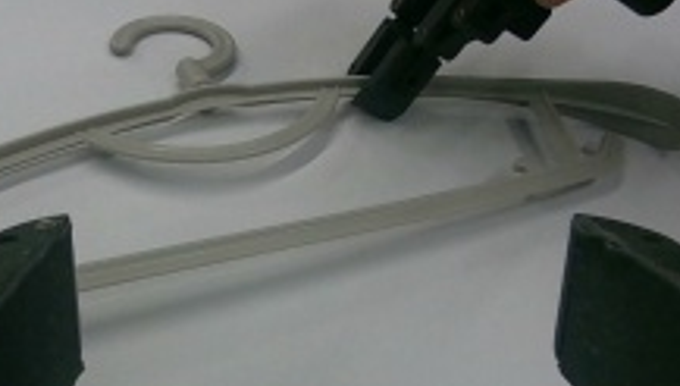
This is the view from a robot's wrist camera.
Need depth of pixel <308, 378> from the camera. Use cm.
Answer: The camera is 22.9 centimeters from pixel <308, 378>.
Need depth of pixel <76, 152> from the camera. Use cm.
Answer: The camera is 28.6 centimeters from pixel <76, 152>.
Need depth of pixel <76, 127> from the camera. Use cm.
Answer: The camera is 28.3 centimeters from pixel <76, 127>.
Need depth of pixel <490, 265> from the camera. Use cm.
Answer: The camera is 28.6 centimeters from pixel <490, 265>.
Need depth of pixel <421, 318> from the camera. Use cm.
Answer: The camera is 25.8 centimeters from pixel <421, 318>.
Need depth of pixel <51, 80> from the camera. Use cm.
Answer: The camera is 32.0 centimeters from pixel <51, 80>.
Say the depth of pixel <123, 123>. Use cm.
Answer: Roughly 29.6 centimeters from the viewpoint.
If I drew a straight line from pixel <123, 123> to pixel <51, 80>, how long would it be, in cm?
Answer: They're about 5.6 centimeters apart.
